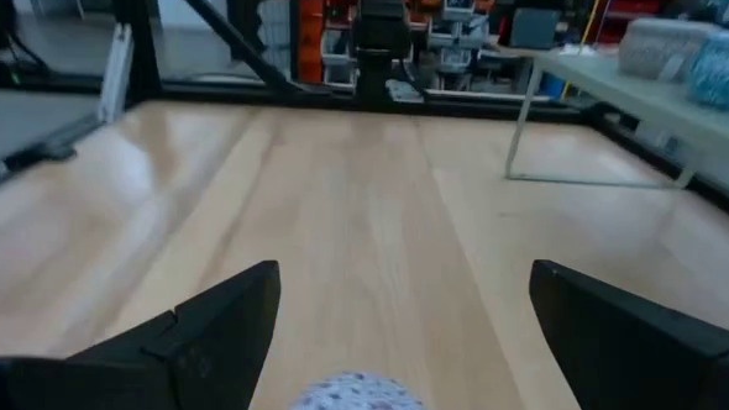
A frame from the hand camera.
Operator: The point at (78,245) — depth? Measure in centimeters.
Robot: 30.5
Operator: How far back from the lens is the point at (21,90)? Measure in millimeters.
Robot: 625
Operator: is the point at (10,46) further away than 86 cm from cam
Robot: nope
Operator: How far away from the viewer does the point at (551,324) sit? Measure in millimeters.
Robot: 96
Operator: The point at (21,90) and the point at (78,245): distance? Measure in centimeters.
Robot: 49.5
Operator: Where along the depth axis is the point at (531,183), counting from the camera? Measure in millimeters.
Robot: 448
